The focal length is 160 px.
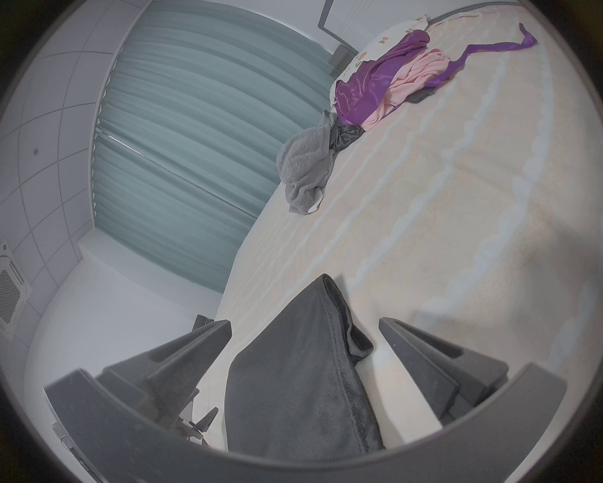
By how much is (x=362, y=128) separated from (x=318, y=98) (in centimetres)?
122.6

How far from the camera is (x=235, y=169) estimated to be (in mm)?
1395

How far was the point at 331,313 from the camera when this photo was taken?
15.2 centimetres

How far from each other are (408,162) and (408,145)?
0.035 m

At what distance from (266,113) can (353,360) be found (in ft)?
5.226

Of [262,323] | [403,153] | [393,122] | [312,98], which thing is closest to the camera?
[403,153]

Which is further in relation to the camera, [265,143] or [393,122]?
[265,143]

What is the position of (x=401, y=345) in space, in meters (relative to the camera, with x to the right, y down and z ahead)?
(0.051, 0.052, 0.066)

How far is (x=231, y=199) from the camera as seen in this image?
5.108ft

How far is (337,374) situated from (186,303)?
2.680 metres

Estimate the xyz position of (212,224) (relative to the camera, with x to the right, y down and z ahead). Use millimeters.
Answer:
(-1000, -191, 1705)

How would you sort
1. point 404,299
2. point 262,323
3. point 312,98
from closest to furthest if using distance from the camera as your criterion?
point 404,299 < point 262,323 < point 312,98

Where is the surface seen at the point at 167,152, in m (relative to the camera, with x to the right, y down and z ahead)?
(-1.318, -0.884, 1.199)

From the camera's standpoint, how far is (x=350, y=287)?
0.164 meters

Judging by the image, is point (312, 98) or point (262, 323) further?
point (312, 98)

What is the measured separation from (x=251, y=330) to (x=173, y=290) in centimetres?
249.3

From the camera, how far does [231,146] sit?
4.165 ft

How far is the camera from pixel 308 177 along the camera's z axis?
35.0 cm

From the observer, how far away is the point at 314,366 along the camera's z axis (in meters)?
0.132

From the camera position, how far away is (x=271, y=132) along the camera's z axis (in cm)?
123.4

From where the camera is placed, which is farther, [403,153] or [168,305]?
[168,305]

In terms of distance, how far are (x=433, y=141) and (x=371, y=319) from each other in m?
0.204

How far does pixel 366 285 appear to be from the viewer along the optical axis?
0.148 meters
